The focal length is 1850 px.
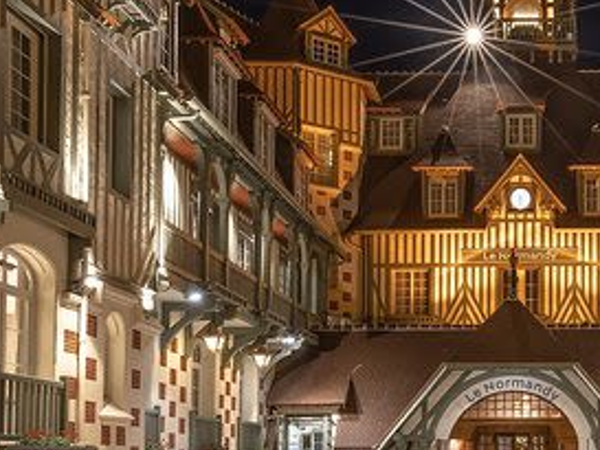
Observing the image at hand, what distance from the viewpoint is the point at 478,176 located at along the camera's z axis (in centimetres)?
5714

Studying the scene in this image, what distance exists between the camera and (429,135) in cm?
5958

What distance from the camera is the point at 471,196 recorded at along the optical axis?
56.5 metres

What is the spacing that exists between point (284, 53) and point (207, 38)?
19454mm

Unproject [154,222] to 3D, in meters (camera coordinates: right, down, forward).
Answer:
(-2.27, -0.04, 29.46)

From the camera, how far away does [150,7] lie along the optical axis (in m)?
29.1

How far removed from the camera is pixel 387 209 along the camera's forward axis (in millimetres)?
56545

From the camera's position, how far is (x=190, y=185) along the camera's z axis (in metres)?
34.0

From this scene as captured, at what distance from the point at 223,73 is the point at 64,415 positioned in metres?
15.7

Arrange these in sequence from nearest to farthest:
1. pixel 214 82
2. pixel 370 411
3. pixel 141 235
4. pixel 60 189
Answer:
pixel 60 189, pixel 141 235, pixel 214 82, pixel 370 411

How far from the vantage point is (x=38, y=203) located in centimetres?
2259

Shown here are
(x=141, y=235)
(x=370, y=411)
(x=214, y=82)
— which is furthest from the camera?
(x=370, y=411)

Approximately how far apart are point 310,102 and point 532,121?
7.64 m

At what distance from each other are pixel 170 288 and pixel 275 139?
58.5 ft

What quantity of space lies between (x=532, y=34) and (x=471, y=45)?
164 inches

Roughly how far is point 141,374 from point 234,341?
10520mm

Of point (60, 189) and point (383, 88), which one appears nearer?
point (60, 189)

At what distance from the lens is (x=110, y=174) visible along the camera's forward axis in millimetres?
27382

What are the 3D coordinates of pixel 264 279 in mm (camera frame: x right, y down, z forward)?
(-765, 1208, 41178)

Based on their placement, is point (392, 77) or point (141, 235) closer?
point (141, 235)

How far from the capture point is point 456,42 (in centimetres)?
6547

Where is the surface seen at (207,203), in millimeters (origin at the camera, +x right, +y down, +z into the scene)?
(-1624, -394, 33043)
